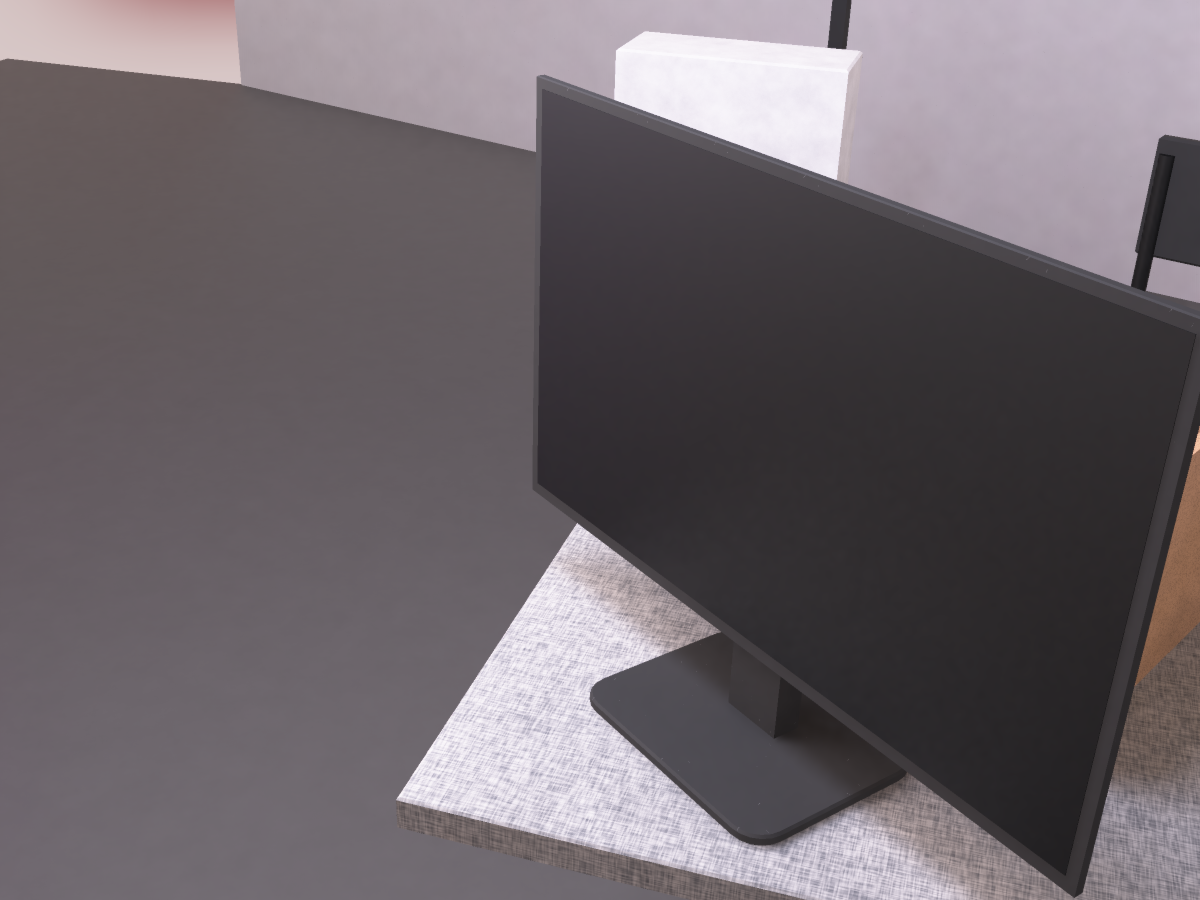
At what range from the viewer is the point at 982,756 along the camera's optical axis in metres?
0.897

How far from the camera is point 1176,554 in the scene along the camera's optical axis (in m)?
1.149

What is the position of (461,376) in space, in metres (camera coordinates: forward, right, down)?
(3.553, -0.348, -0.185)

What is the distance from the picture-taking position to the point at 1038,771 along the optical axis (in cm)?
86.0

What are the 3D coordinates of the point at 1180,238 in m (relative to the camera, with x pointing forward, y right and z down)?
(2.552, 1.048, -0.382)

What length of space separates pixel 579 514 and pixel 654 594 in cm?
11.4

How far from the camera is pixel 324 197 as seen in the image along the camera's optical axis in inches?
190.37

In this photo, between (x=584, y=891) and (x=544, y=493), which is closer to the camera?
(x=544, y=493)

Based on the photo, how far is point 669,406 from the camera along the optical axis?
108.7cm

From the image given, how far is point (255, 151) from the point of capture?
209.26 inches

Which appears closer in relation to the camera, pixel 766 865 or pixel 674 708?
pixel 766 865

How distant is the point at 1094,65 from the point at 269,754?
3.155m

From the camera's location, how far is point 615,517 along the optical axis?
119.1 centimetres

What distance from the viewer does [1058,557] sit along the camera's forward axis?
807mm

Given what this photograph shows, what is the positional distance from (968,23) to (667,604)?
3.496 meters

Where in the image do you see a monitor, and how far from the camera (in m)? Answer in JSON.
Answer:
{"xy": [854, 479], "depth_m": 0.933}

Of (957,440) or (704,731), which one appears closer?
(957,440)

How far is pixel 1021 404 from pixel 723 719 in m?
0.420
